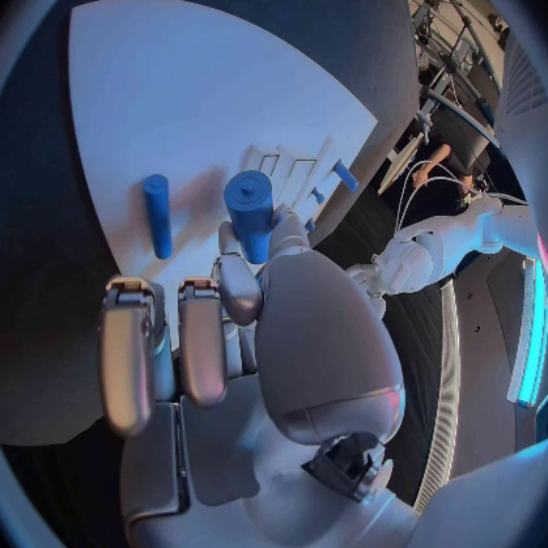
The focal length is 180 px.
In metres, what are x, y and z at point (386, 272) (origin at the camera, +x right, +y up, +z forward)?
(0.234, 0.001, 0.323)

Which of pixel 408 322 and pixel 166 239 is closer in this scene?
pixel 166 239

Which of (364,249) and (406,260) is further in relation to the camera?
(364,249)

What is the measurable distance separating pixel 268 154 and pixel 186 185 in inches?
2.50

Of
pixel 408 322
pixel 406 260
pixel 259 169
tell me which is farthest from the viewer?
pixel 408 322

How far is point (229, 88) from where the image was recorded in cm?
7.6

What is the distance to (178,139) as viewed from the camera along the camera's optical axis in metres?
0.078

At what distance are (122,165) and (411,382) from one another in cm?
175.9

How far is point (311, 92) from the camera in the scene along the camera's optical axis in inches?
4.55

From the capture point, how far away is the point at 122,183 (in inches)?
2.67

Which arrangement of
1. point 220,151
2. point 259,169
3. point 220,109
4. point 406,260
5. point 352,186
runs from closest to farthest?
point 220,109, point 220,151, point 259,169, point 352,186, point 406,260

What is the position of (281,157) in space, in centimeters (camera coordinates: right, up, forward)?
(0.7, 7.9, 13.6)

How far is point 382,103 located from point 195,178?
0.318 meters

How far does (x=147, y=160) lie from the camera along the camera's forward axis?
7.2cm

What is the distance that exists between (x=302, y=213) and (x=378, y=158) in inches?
15.22

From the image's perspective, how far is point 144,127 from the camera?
5.9 centimetres

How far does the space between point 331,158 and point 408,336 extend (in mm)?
1642

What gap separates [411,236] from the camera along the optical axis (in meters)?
0.303

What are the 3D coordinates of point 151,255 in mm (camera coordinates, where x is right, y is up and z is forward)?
(-97, 11, 118)

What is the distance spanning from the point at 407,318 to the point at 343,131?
1.704 m

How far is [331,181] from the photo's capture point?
0.919ft

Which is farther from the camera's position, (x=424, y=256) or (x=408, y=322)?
(x=408, y=322)

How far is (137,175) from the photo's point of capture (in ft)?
0.239
